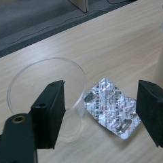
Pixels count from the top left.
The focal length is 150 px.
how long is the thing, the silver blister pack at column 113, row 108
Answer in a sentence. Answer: The longest visible dimension of the silver blister pack at column 113, row 108 is 7.8 centimeters.
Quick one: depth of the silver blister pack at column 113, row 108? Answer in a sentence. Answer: From where the picture was taken, the silver blister pack at column 113, row 108 is about 20.4 centimeters away.
